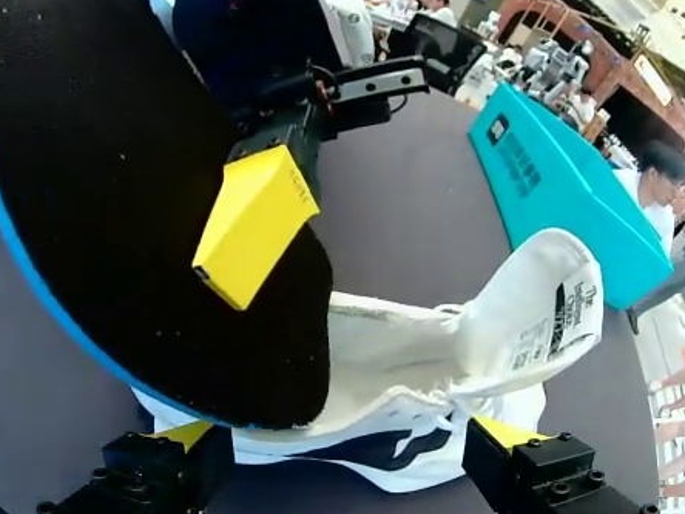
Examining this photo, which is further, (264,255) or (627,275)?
(627,275)

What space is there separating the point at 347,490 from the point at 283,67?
240 millimetres

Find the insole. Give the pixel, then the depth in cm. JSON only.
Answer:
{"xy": [128, 185], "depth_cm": 5.1}

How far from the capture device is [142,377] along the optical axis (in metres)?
0.045

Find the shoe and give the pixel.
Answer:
(452, 372)

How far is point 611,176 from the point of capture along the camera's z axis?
502 millimetres

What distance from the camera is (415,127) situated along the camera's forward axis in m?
0.533

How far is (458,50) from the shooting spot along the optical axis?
1.696 metres

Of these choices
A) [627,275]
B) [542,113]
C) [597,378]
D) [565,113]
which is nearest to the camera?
[597,378]

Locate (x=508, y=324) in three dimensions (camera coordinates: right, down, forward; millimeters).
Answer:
(79, 30, 138)

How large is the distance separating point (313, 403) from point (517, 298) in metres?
0.101

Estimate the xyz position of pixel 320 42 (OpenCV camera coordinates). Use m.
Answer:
(-0.010, -0.096, 0.121)

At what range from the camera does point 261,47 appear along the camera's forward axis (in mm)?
117

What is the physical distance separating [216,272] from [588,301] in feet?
0.409

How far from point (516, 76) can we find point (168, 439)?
5776 mm

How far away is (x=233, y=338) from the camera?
0.074m

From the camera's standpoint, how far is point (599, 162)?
54.0 cm

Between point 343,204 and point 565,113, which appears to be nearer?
point 343,204

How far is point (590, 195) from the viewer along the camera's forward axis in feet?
0.920
